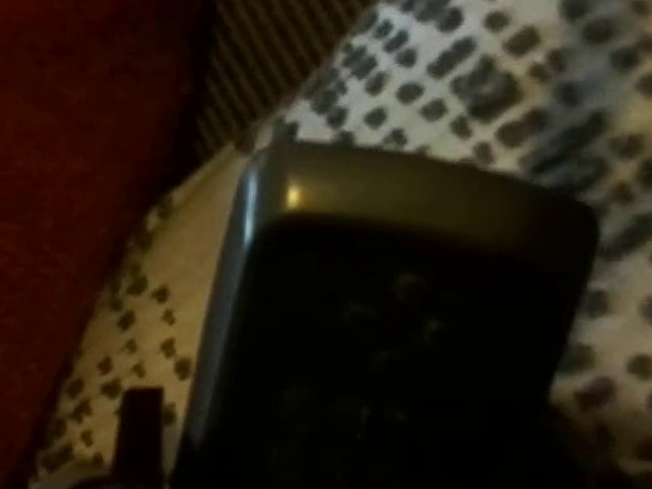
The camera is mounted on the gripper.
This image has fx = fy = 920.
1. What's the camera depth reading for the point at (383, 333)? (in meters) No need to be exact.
0.14
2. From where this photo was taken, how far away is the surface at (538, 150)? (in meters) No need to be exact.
0.18
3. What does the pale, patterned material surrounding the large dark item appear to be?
A piece of fabric
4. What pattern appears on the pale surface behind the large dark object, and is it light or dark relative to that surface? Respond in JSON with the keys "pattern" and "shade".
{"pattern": "irregular spots", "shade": "dark"}
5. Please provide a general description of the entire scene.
A dark object with rounded corners and a shiny greyish rim rests on or in front of pale fabric covered in dark spots. A deep red area lies to the left, and a brown, striped texture is visible near the top. The image is dim and blurry, so the exact identity of the dark object is unclear.
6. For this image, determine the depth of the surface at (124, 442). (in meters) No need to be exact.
0.14
